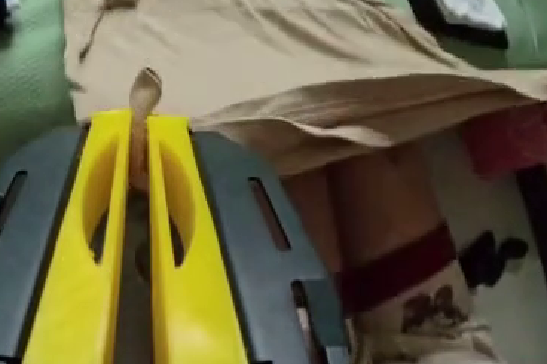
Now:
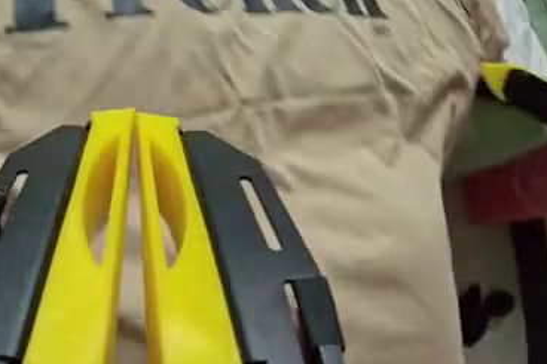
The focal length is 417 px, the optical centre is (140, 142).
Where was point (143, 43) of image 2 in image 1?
[204, 0]
